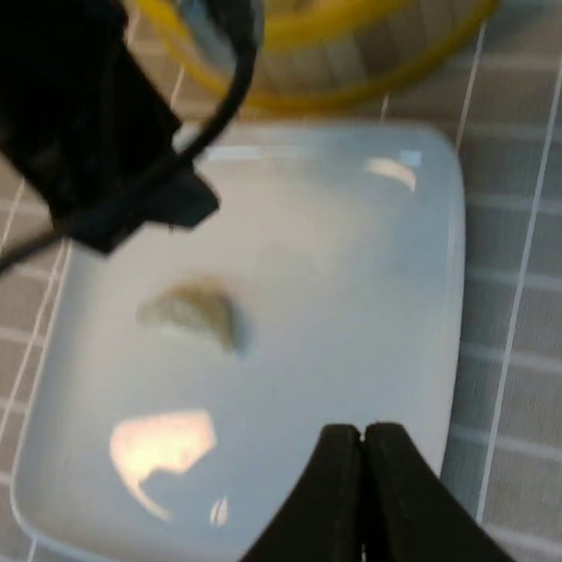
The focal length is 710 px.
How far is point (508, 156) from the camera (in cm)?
38.4
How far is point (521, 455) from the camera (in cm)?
34.1
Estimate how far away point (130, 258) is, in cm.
43.1
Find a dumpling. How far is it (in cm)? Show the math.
Position in the image: (193, 313)
Edges: (189, 331), (205, 283)
Span in the image = √((205 - 189)² + (331 - 283)²) = 51 px
Real span ≈ 3.0 cm
Distance from the camera = focal length · real span / span in the image = 710 · 3.0 / 51 = 41.8 cm
